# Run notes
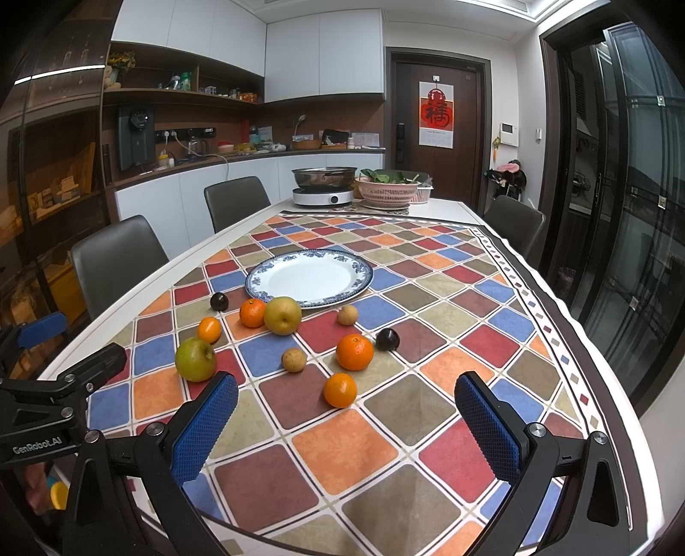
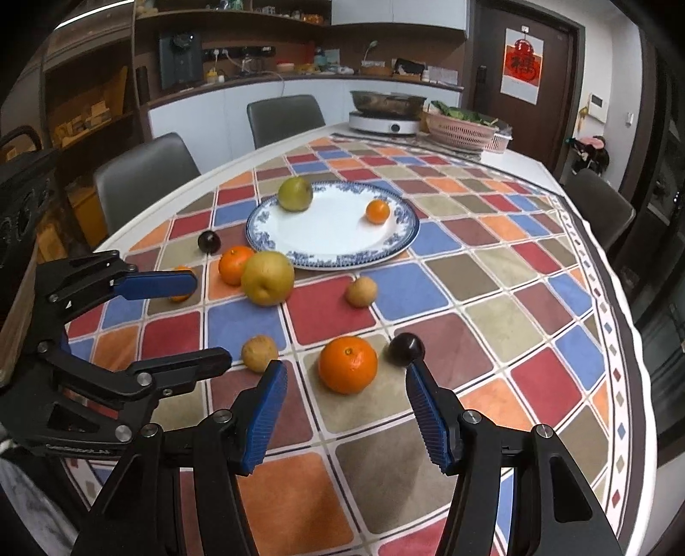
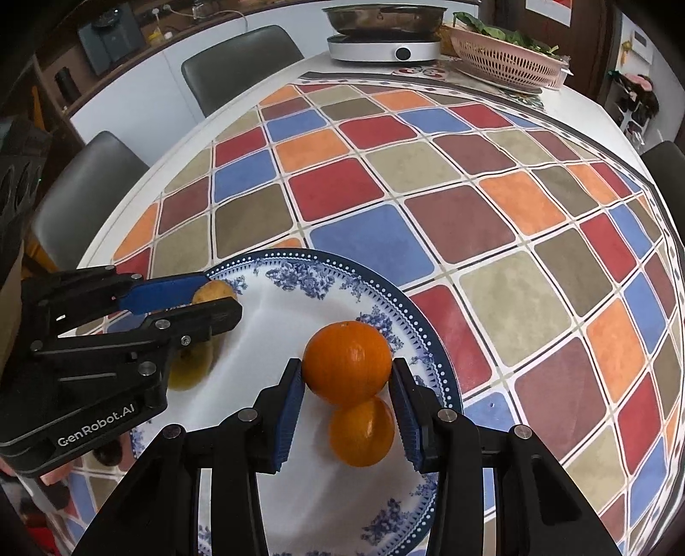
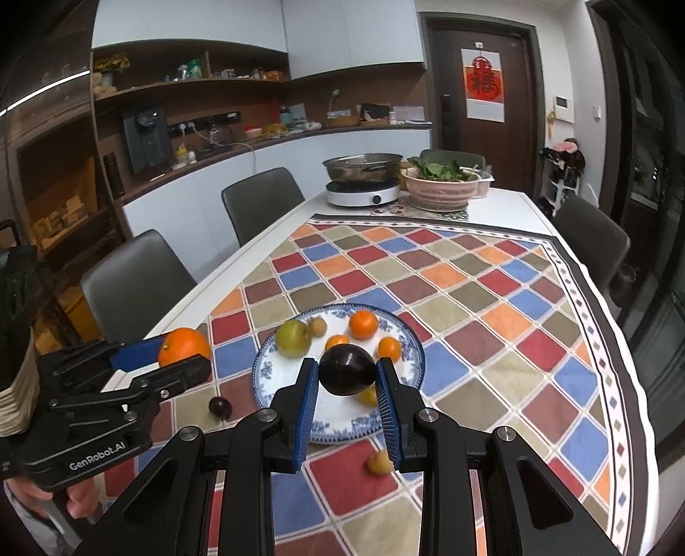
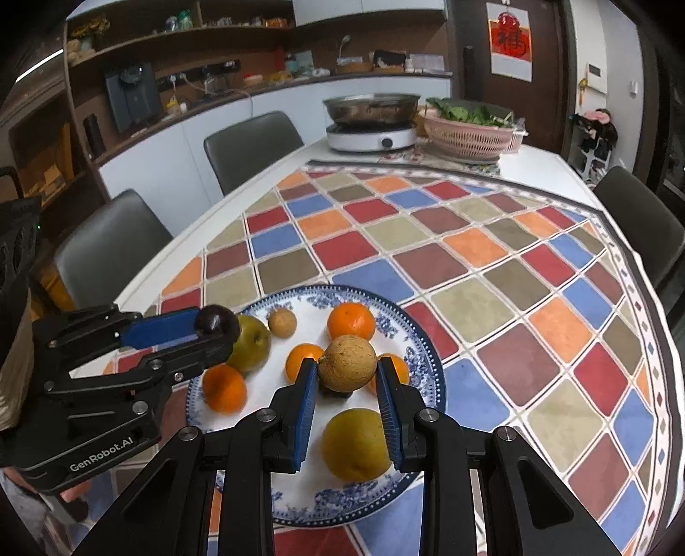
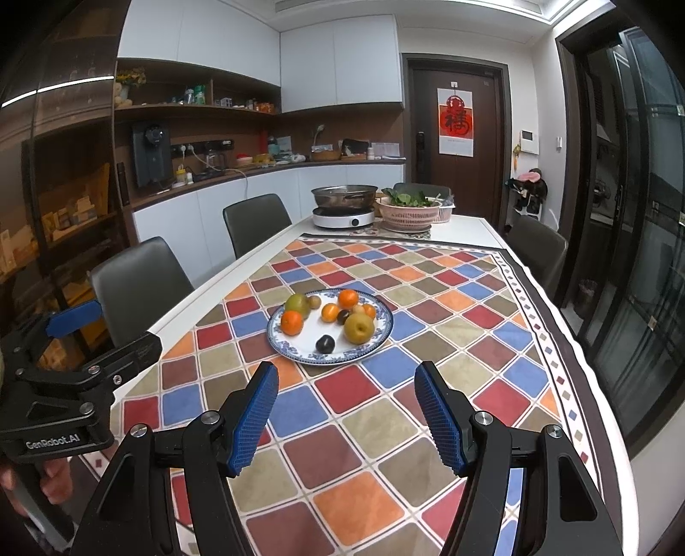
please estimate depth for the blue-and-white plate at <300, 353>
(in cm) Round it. 39 cm
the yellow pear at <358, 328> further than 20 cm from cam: yes
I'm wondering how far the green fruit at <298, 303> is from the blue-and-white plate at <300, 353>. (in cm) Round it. 10 cm
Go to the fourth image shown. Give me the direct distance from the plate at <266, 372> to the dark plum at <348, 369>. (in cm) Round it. 24 cm
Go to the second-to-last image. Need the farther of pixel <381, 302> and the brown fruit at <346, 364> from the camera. pixel <381, 302>
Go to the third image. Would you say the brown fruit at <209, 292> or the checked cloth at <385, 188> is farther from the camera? the checked cloth
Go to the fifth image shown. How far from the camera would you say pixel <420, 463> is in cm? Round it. 7 cm
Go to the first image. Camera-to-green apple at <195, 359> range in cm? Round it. 23 cm
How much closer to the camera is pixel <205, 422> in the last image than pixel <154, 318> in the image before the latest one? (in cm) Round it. 6 cm
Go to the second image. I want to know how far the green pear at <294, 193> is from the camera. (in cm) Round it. 32 cm
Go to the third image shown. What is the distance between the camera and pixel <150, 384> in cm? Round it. 6 cm
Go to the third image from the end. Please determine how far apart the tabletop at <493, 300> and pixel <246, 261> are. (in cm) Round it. 53 cm
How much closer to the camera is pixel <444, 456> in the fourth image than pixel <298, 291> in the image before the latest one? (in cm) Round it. 21 cm
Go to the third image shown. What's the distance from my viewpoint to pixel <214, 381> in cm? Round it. 15 cm
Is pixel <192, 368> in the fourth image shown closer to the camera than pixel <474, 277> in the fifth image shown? yes
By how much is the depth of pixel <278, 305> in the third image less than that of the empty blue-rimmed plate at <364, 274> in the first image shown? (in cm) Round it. 28 cm
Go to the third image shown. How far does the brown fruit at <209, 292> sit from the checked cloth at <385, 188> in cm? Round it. 15 cm
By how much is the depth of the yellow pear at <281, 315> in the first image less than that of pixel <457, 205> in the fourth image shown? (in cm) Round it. 38 cm
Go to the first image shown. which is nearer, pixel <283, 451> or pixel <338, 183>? pixel <283, 451>
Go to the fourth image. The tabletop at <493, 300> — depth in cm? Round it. 39 cm
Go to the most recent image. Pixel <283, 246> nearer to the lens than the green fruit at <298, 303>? no
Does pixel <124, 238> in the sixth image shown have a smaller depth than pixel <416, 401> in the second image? no
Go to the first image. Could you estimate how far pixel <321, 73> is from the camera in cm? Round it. 155 cm
